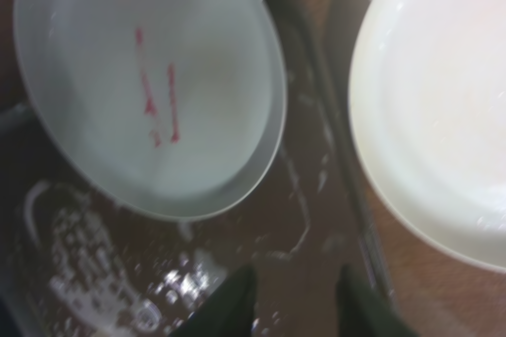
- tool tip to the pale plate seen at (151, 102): 0.177 m
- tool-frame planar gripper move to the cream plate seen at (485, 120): 0.105 m right, 0.025 m up
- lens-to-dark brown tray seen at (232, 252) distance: 0.239 m
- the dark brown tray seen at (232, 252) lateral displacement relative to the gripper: 0.049 m left
